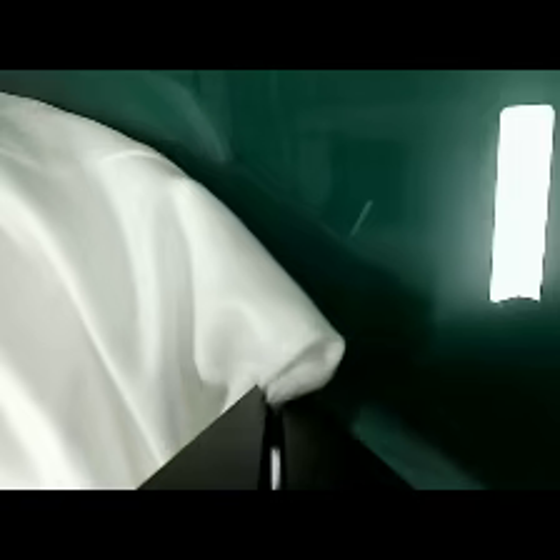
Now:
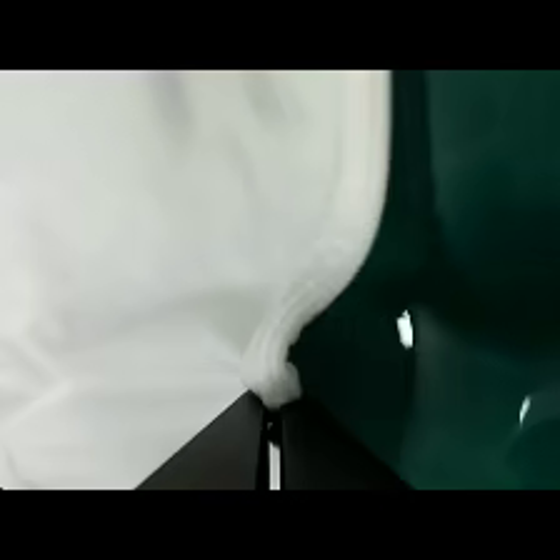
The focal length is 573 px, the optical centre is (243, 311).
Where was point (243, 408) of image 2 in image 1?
on the gripper
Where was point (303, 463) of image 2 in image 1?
on the gripper
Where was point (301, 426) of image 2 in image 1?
on the gripper
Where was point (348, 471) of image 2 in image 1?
on the gripper
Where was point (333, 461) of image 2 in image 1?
on the gripper
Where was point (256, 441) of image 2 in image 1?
on the gripper
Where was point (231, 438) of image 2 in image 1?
on the gripper
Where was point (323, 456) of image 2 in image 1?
on the gripper
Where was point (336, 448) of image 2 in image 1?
on the gripper
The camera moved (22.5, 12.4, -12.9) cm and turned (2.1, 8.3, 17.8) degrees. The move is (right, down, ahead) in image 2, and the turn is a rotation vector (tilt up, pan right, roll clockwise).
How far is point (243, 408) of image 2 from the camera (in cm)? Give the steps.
In image 1: it moves with the camera, so can't triangulate
Depth by eye ≈ 14.3 cm
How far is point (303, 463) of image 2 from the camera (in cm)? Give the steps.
In image 1: it moves with the camera, so can't triangulate
Depth by eye ≈ 11.8 cm
